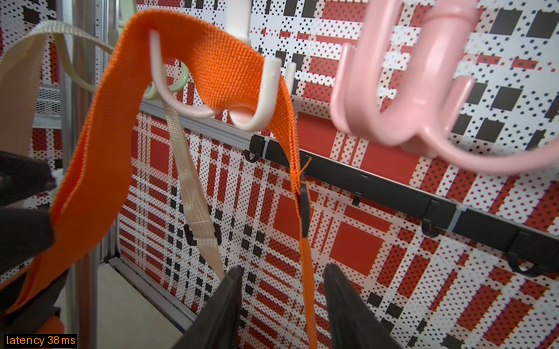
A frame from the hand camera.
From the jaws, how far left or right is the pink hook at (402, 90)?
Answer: 37 millimeters to the right
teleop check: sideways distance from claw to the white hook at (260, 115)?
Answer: 11 millimeters to the left
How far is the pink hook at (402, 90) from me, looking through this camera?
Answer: Around 62 millimeters
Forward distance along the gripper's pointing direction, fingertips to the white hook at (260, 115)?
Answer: Around 34 millimeters
